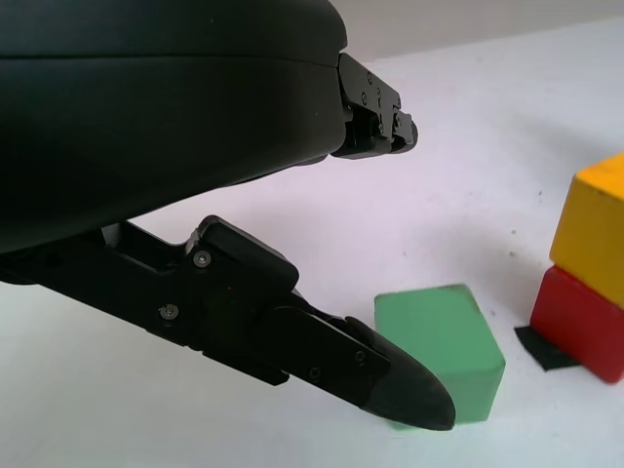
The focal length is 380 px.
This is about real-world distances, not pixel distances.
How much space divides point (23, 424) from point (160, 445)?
0.097m

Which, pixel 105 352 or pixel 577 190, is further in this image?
pixel 105 352

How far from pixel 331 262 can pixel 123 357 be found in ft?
0.547

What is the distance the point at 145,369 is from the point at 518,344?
240 mm

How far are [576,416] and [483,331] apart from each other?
0.077 meters

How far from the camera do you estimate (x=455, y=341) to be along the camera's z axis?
17.5cm

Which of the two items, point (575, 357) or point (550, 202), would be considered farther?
point (550, 202)

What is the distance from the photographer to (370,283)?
285mm

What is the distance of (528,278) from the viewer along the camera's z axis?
26.5 centimetres

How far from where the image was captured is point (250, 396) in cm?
23.1

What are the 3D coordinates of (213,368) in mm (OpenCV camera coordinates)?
(-64, 90, 249)

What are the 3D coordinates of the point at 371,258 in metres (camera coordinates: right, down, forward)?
(0.048, 0.022, 0.305)

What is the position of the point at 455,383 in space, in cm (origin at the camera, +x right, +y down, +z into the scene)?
(6.4, 6.8, 16.9)

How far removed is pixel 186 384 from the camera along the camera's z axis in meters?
0.244

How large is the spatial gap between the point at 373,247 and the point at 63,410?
24.4 centimetres

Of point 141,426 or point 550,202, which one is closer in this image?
point 141,426

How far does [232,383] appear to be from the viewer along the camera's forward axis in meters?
0.239

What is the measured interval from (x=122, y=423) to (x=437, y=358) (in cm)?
19.1

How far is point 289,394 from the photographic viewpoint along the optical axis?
0.750 ft

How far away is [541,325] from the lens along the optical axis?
0.225 metres

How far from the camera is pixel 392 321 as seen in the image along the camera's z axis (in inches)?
7.46
